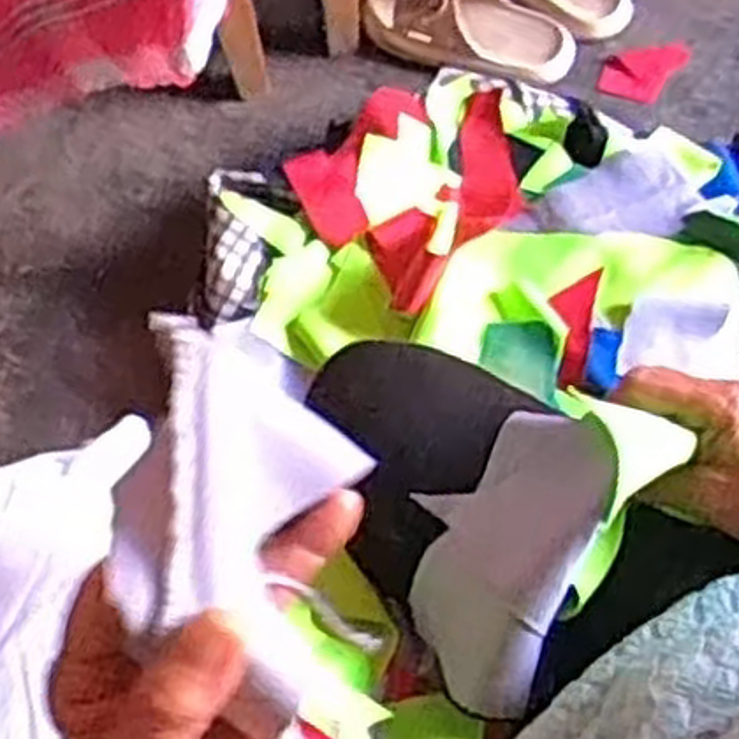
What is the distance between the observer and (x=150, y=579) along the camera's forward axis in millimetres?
329

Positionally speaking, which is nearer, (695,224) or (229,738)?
(229,738)

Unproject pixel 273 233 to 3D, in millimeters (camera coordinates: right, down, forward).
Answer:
(-83, -118, 1060)

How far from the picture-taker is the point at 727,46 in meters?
1.231

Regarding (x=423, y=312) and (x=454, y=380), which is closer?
(x=454, y=380)

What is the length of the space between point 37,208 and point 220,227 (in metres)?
0.244

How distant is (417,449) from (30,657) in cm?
23.2

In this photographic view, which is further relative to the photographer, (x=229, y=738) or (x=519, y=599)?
(x=519, y=599)

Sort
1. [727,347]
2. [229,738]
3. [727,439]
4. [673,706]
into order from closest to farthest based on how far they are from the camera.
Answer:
[229,738]
[673,706]
[727,439]
[727,347]

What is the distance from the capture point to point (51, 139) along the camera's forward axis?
119.1 cm

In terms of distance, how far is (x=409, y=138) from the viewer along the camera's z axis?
109.8cm

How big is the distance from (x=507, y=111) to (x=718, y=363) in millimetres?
318

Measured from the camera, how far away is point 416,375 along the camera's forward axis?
66.6cm

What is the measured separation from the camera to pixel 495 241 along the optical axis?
3.496ft

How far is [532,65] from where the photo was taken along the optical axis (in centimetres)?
123.1

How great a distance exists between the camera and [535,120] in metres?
1.117

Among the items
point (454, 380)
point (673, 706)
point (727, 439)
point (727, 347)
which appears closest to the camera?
point (673, 706)

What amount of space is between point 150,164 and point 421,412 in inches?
25.57

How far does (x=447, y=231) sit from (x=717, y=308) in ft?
0.777

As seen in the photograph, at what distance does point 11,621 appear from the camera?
551mm

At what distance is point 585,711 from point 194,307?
0.619m

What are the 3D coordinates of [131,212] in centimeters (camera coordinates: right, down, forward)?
(-23.8, -15.7, 122.0)

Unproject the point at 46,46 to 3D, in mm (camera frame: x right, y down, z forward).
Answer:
(-280, -280, 1063)
